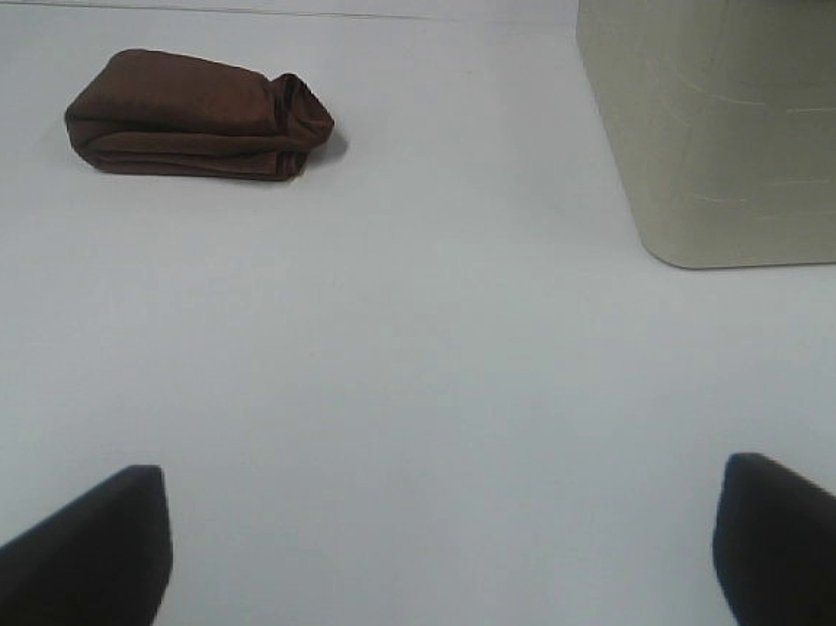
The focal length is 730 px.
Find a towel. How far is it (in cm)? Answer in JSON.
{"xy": [162, 112], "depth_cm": 52.2}
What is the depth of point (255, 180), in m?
0.550
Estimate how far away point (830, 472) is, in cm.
39.8
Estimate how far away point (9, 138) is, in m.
0.580
